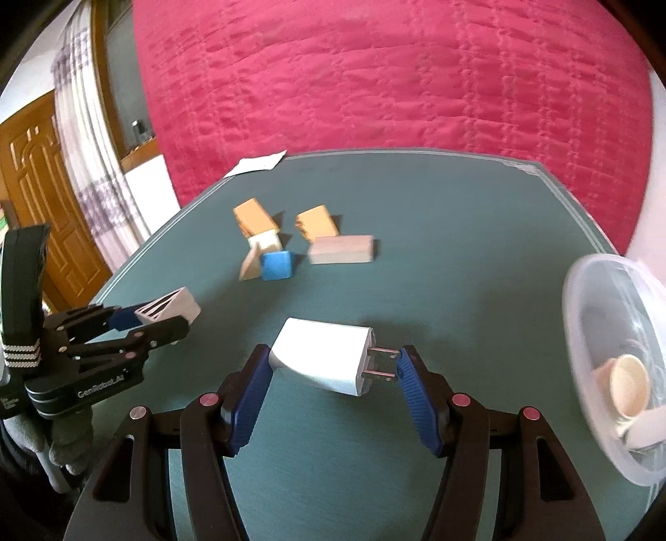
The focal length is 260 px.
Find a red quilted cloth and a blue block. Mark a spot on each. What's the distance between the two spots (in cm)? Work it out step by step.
Red quilted cloth: pixel (433, 78), depth ≈ 40.9 cm
Blue block: pixel (276, 264), depth ≈ 24.7 cm
Gap in the image plane ≈ 52.3 cm
Depth gap = 40.9 - 24.7 = 16.2 cm
Total distance = sqrt(gap in the image plane^2 + depth gap^2) = sqrt(52.3^2 + 16.2^2) = 54.8 cm
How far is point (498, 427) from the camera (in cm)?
6.1
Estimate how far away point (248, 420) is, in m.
0.077
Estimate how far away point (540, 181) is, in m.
0.338
